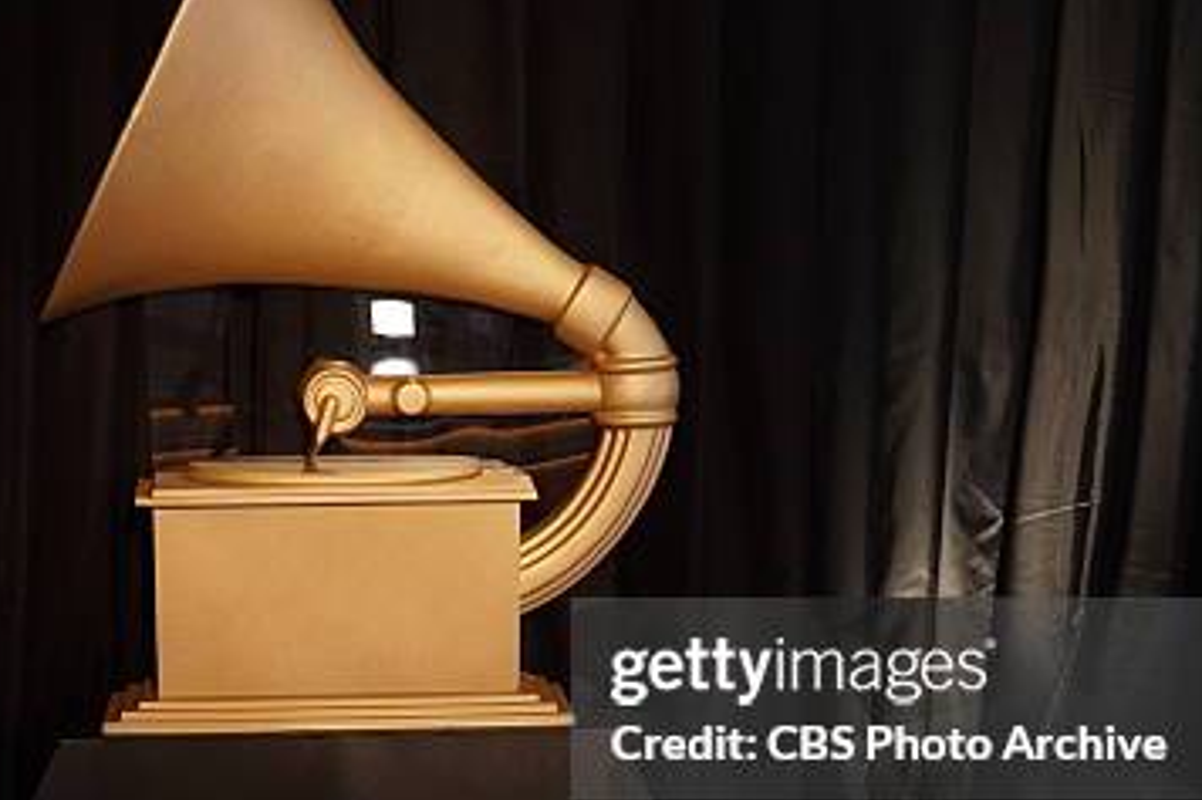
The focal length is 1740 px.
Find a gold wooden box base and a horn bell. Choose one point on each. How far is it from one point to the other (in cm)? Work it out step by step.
Gold wooden box base: at (335, 713), depth ≈ 294.6 cm
Horn bell: at (359, 221), depth ≈ 306.6 cm
Gap across the image ≈ 85.0 cm
Depth gap = 306.6 − 294.6 = 12.0 cm
Distance = √(gap across the image² + depth gap²) = √(85.0² + 12.0²) = 85.8 cm
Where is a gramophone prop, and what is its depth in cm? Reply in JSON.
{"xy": [325, 521], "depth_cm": 291.6}
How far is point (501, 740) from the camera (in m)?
2.938
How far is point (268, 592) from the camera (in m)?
2.944
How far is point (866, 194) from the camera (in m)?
4.245
